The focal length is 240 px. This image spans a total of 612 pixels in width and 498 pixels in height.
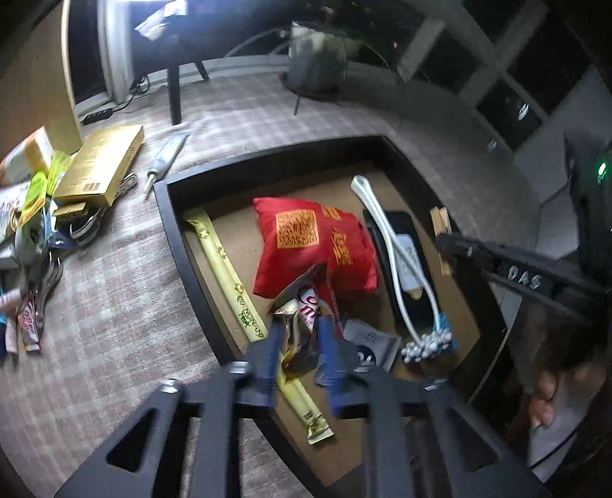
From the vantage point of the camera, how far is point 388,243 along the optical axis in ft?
0.812

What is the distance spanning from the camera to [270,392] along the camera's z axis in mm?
70

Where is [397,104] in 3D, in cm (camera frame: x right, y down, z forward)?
(25.6, -41.9, 49.4)

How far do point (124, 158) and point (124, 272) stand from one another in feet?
0.440

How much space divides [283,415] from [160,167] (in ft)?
0.974

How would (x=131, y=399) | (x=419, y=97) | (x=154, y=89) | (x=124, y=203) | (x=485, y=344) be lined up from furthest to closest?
(x=419, y=97) > (x=154, y=89) > (x=485, y=344) > (x=124, y=203) > (x=131, y=399)

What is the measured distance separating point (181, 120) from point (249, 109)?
11.3cm

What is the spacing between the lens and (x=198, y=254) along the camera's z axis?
21.1 centimetres

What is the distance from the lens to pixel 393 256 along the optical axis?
0.240 meters

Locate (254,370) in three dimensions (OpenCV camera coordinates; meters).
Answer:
(-0.018, 0.040, 0.078)

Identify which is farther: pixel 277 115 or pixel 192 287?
pixel 277 115

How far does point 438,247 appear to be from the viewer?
0.555 feet

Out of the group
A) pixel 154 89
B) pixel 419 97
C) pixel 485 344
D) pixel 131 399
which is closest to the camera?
pixel 131 399

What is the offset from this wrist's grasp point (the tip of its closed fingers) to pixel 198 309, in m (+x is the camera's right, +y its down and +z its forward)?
(-0.074, 0.001, 0.024)

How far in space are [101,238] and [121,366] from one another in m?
0.138

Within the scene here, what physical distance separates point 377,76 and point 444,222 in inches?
27.47

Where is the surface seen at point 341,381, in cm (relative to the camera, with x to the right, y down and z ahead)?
(1.4, 4.3, 7.5)

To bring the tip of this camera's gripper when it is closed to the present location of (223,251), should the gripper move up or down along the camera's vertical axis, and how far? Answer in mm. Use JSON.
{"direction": "up", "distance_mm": 43}

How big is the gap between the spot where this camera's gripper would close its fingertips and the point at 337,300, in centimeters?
10.6

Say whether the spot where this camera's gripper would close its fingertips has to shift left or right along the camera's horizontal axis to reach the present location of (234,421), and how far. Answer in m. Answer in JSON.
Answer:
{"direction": "left", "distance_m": 0.019}

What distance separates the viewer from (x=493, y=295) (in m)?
0.242

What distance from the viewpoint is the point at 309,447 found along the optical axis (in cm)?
17.0

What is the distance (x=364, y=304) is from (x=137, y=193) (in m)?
0.289

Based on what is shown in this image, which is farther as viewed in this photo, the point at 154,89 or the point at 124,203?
the point at 154,89

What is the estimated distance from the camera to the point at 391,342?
21.4cm

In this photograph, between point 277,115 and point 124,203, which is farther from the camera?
point 277,115

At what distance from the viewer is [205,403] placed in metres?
0.059
